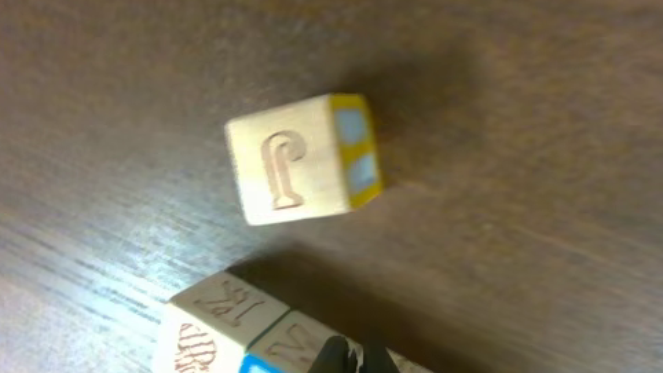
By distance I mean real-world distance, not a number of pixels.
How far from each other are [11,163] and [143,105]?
0.274ft

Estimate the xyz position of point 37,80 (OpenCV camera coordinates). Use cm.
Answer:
(-12.1, -4.4, 19.0)

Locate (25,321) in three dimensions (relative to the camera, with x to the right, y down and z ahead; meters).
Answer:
(-0.150, 0.066, 0.222)

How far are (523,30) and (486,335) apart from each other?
89 millimetres

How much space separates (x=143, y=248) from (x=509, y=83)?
0.15 metres

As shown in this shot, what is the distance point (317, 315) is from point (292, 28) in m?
0.10

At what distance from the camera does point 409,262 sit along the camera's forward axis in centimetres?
14.0

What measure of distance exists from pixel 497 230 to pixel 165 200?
4.79 inches

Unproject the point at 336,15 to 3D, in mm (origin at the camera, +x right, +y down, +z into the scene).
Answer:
(2, -52, 136)

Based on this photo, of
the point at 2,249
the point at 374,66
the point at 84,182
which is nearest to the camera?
the point at 374,66

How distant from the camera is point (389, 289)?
145 millimetres

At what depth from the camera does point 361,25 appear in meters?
0.13

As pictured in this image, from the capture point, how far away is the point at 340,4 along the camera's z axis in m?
0.14

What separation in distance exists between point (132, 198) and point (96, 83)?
47 mm

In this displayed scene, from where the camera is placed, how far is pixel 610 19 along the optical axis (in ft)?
0.36

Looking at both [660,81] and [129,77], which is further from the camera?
[129,77]

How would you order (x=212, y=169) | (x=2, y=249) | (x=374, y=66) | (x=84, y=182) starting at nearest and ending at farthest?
1. (x=374, y=66)
2. (x=212, y=169)
3. (x=84, y=182)
4. (x=2, y=249)

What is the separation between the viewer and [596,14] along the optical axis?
11.0 centimetres

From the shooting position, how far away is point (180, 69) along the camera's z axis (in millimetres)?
161

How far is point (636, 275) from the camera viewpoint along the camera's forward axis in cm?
11.6

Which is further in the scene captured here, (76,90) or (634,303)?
(76,90)

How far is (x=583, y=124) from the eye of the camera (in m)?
0.12
